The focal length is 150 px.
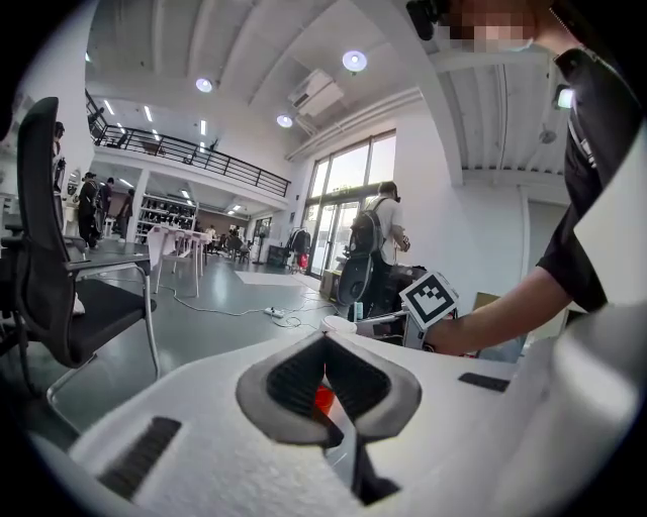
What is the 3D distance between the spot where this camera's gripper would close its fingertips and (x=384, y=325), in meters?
0.16

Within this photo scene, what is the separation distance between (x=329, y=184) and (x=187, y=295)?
4.80 m

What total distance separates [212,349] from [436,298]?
51.14 inches

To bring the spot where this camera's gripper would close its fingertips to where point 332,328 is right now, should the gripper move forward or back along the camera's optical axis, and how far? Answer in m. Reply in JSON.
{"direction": "forward", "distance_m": 0.098}

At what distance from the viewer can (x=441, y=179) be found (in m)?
2.14

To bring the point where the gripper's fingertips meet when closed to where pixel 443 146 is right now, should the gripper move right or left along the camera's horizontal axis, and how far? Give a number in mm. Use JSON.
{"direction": "right", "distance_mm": 1462}

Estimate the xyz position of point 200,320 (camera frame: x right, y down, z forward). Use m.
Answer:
(-1.126, 0.590, 1.118)

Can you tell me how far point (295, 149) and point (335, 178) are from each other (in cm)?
248.7

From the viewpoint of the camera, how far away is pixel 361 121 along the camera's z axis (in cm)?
350.7

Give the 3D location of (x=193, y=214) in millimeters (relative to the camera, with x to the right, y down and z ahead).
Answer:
(-4208, -1365, 3982)

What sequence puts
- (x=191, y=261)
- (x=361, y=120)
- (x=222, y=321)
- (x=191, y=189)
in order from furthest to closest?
1. (x=191, y=189)
2. (x=361, y=120)
3. (x=191, y=261)
4. (x=222, y=321)

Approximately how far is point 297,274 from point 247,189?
3551mm

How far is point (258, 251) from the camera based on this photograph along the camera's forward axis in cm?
544.7

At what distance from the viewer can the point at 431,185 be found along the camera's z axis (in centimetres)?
228.0

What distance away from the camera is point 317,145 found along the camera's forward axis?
4.92m

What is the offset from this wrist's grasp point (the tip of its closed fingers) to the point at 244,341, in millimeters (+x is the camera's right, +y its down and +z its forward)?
(-643, 633, 941)

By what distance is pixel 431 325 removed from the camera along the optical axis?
0.18 m

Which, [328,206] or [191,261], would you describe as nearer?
[191,261]

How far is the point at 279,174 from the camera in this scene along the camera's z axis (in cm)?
562.7

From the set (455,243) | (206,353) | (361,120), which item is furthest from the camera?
(361,120)

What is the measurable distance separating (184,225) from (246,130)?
152.87 inches

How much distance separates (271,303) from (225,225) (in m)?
4.99

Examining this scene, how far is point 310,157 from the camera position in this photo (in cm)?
535.4

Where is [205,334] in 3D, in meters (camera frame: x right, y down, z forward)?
(-0.943, 0.630, 0.965)

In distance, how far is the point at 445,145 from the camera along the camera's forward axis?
131.0 centimetres

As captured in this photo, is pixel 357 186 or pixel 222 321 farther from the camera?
pixel 357 186

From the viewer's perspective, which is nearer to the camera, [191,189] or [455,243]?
[455,243]
